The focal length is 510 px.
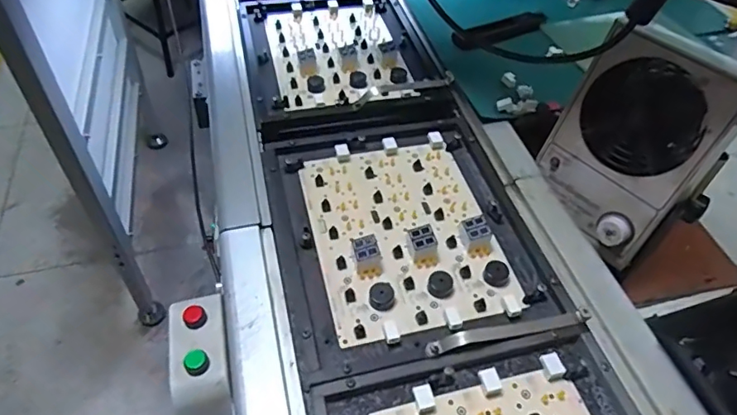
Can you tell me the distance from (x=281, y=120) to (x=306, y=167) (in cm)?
8.3

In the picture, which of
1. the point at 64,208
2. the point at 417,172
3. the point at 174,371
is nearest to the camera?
the point at 174,371

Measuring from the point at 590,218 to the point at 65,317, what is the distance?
122.0 cm

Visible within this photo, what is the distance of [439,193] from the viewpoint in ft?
1.719

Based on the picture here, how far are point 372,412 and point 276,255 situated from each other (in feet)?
0.535

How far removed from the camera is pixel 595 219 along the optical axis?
21.50 inches

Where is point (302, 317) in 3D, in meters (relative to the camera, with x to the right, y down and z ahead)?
(-0.055, 0.091, 0.424)

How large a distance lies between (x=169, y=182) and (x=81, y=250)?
0.287 metres

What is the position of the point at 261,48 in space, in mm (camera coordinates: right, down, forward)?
(-139, -207, 666)

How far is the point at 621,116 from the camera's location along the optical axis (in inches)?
19.94

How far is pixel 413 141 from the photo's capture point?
0.567 metres

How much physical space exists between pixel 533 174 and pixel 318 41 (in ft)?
1.119

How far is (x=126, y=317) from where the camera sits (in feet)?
4.046

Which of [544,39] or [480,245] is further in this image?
[544,39]

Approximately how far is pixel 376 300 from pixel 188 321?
152 millimetres

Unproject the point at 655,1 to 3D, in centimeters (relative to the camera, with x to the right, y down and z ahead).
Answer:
(24.1, -17.3, 42.8)

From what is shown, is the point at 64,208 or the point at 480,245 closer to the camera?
the point at 480,245

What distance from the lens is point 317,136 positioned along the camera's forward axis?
56.3 cm

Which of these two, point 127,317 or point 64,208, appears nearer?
point 127,317

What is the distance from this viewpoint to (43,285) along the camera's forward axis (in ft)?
4.210

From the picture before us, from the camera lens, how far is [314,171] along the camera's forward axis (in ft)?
1.764

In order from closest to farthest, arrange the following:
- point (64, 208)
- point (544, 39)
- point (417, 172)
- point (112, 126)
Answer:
point (417, 172) < point (544, 39) < point (112, 126) < point (64, 208)

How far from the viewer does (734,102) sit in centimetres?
44.1
